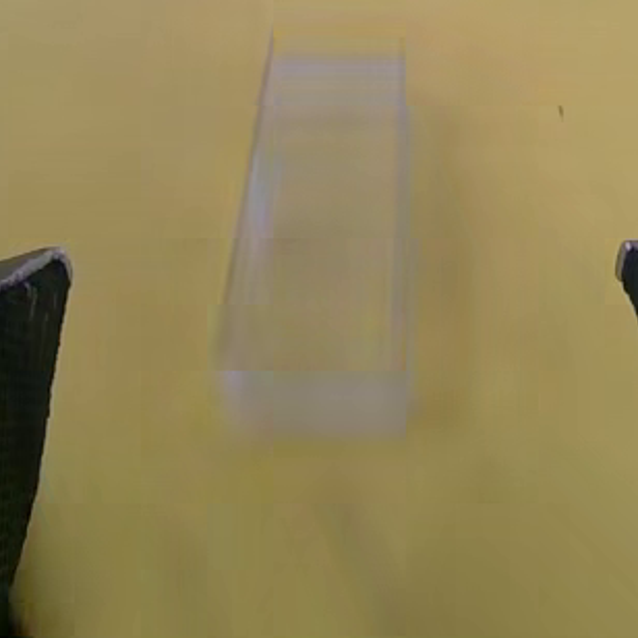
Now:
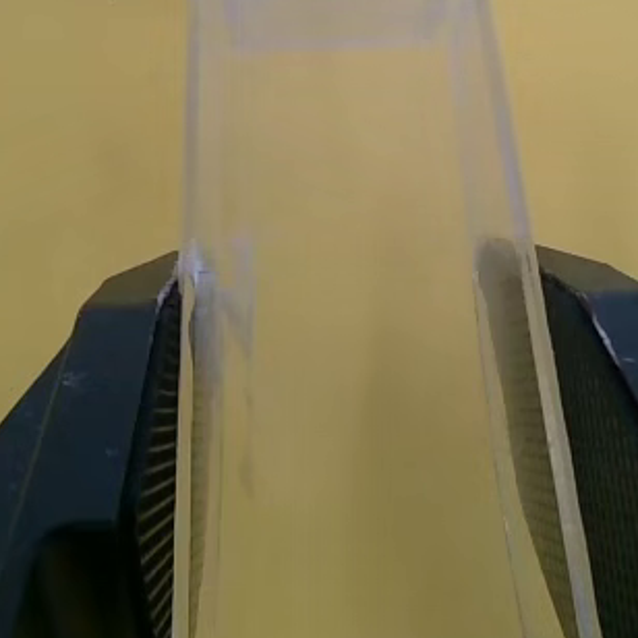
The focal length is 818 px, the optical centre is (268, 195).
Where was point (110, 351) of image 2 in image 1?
on the gripper
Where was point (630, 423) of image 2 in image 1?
on the gripper
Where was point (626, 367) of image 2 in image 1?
on the gripper
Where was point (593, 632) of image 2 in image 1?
on the gripper
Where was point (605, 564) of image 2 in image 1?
on the gripper
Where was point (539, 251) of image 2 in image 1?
on the gripper
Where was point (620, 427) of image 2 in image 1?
on the gripper
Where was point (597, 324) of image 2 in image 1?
on the gripper
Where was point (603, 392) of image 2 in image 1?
on the gripper
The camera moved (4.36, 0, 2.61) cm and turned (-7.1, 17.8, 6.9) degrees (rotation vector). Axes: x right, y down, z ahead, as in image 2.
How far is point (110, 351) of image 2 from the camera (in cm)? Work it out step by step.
Same point in image 1: it moves with the camera, so can't triangulate
Estimated depth ≈ 7.1 cm
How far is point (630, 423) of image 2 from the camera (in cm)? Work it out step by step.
Same point in image 1: it moves with the camera, so can't triangulate
Estimated depth ≈ 6.5 cm
